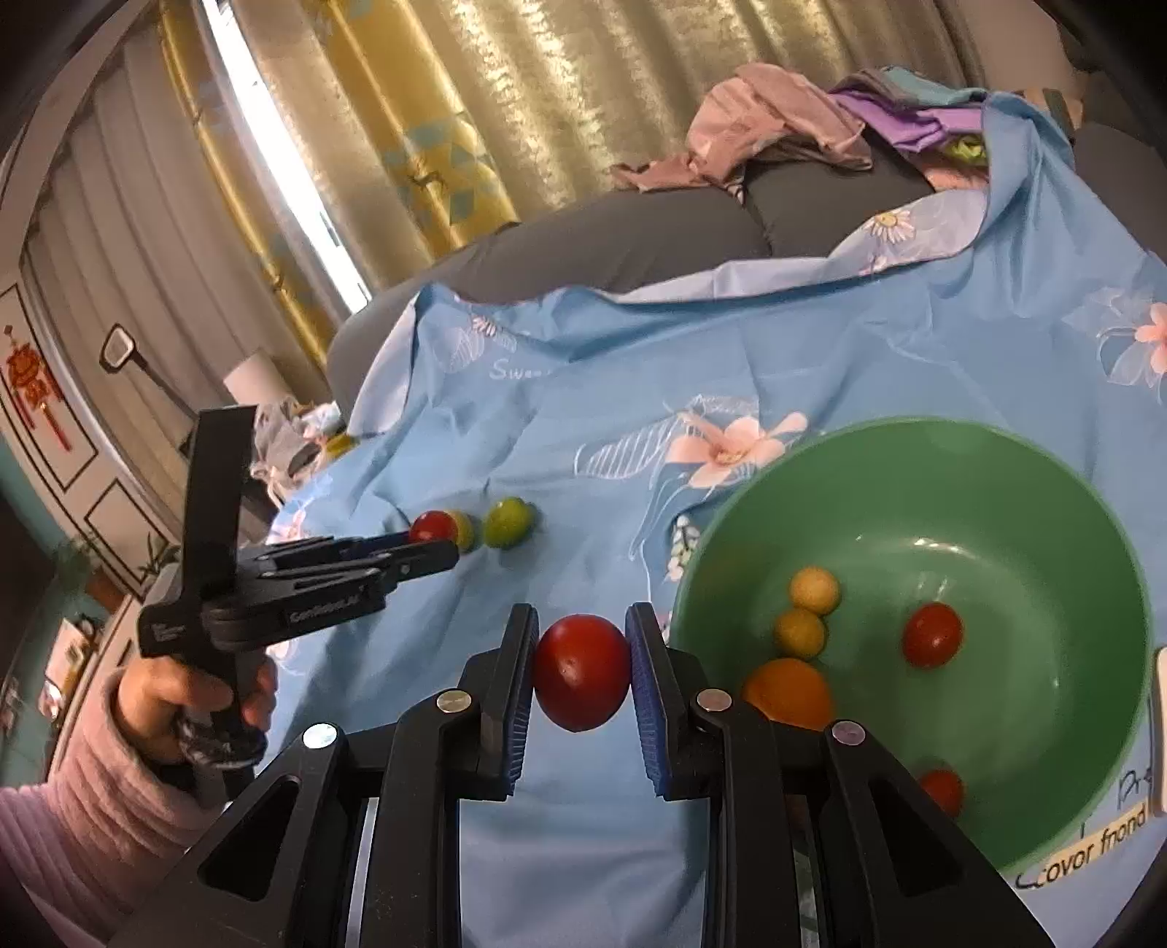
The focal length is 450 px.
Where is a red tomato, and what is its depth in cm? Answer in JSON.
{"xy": [581, 676], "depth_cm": 10.1}
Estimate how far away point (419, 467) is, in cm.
52.5
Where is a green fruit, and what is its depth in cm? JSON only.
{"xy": [508, 521], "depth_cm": 34.6}
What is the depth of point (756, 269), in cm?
47.2
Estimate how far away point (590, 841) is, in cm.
14.6
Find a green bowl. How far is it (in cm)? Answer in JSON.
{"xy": [917, 511], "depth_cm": 18.6}
